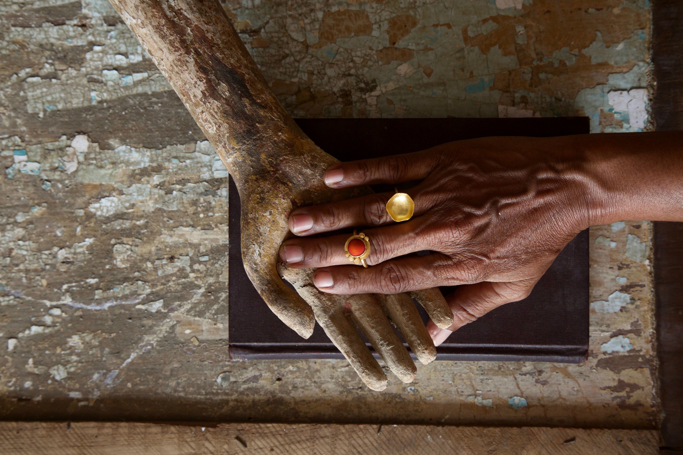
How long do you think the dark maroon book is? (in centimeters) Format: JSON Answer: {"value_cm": 21}
